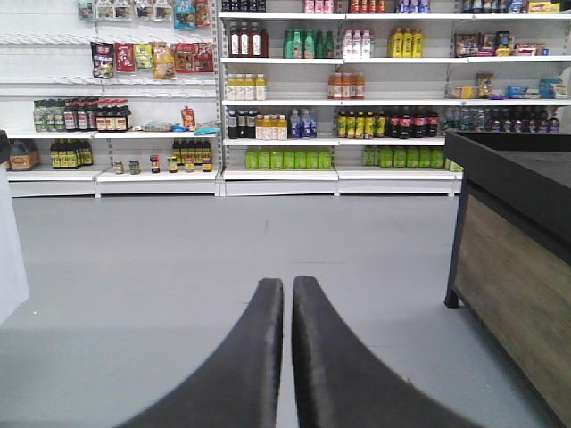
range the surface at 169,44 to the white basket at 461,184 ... White basket not found
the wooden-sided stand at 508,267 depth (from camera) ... 1.41 m
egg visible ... No
